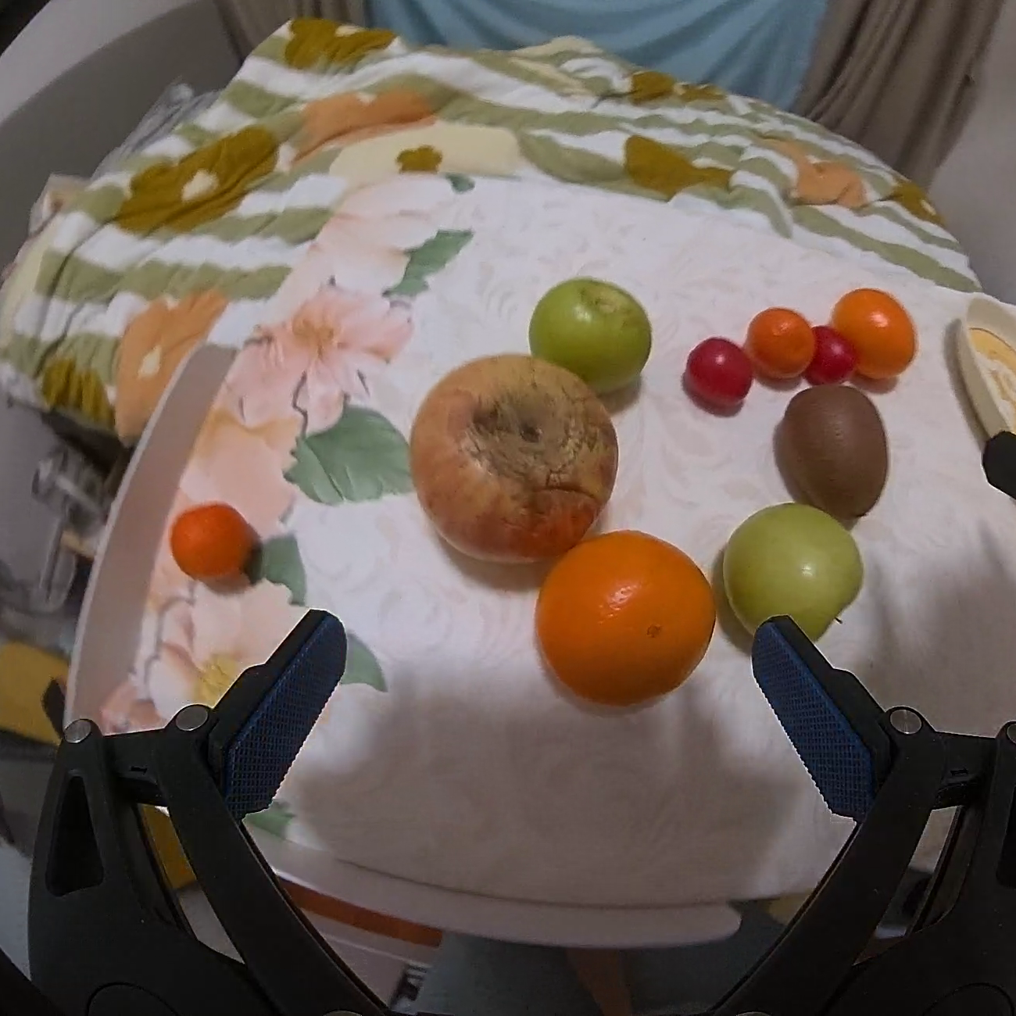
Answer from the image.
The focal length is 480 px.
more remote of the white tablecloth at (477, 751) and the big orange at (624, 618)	white tablecloth
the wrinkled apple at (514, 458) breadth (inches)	2.6
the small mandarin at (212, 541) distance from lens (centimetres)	15.2
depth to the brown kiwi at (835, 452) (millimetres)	181
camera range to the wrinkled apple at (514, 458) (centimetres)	13.9
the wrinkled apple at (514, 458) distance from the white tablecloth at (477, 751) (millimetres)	108
